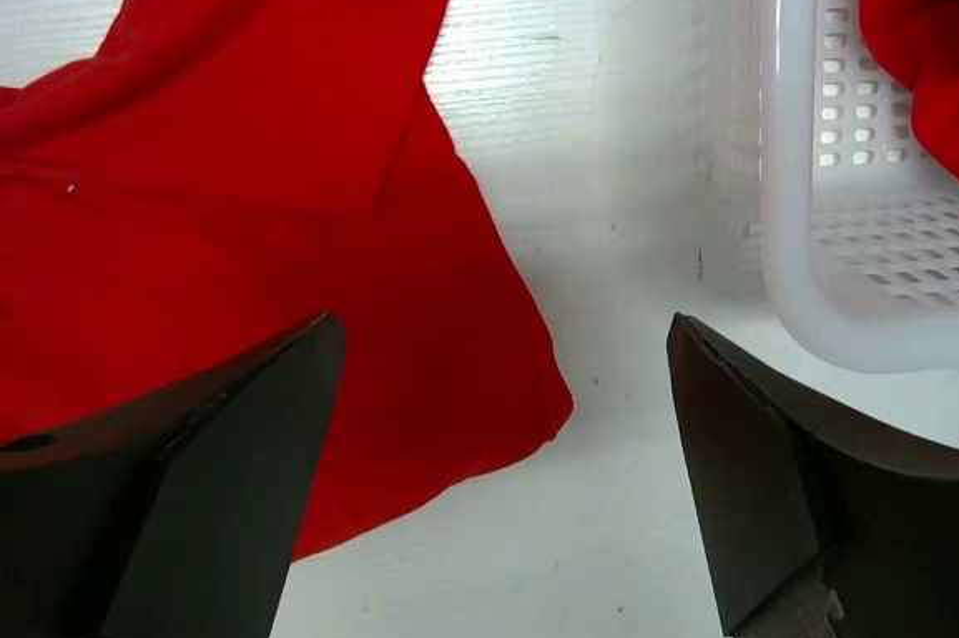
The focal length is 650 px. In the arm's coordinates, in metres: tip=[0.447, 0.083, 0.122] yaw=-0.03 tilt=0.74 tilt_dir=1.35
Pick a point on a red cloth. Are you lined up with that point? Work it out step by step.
Red cloth: at (245, 171)
Where the gripper would land, going straight down: (472, 257)
Gap right in the image ≈ -0.079 m
Gap up in the image ≈ 0.033 m
Image right, in the arm's axes = (cos(yaw), sin(yaw)) = (cos(-0.03), sin(-0.03)) = (1.000, -0.030)
Image up, in the arm's axes = (-sin(yaw), cos(yaw)) = (0.030, 1.000)
Move = gap right * image right + gap up * image up = -0.079 * (1.000, -0.030) + 0.033 * (0.030, 1.000) = (-0.078, 0.035) m
Target = tip + move = (0.447, 0.083) + (-0.078, 0.035) = (0.369, 0.118) m
Length of the move = sqrt((-0.078)^2 + 0.035^2) = 0.085 m
Lined up (within 0.02 m)? 0.085 >= 0.02, so no
